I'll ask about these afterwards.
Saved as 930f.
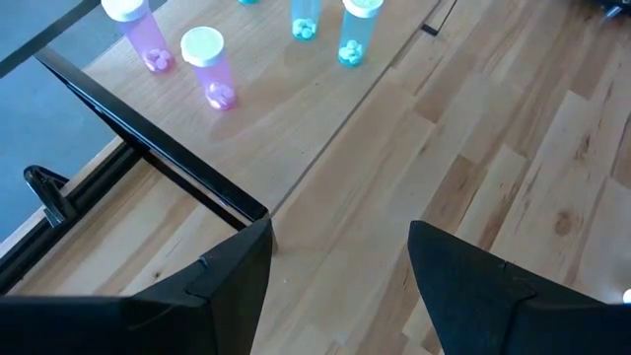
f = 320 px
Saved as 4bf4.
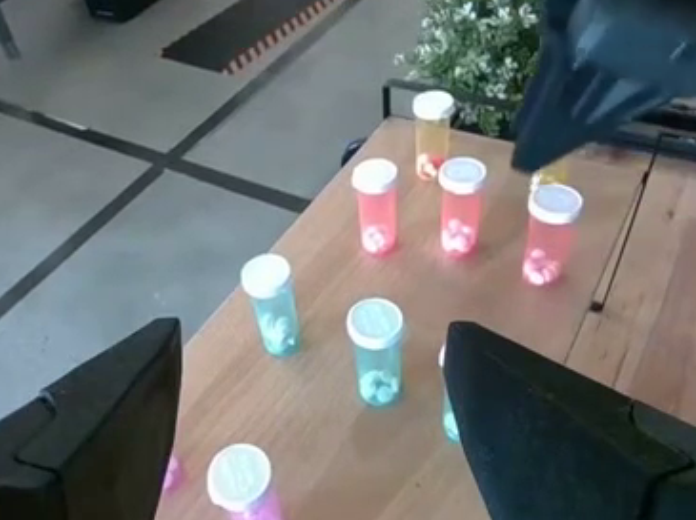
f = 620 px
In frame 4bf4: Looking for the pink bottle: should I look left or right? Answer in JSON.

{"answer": "right"}

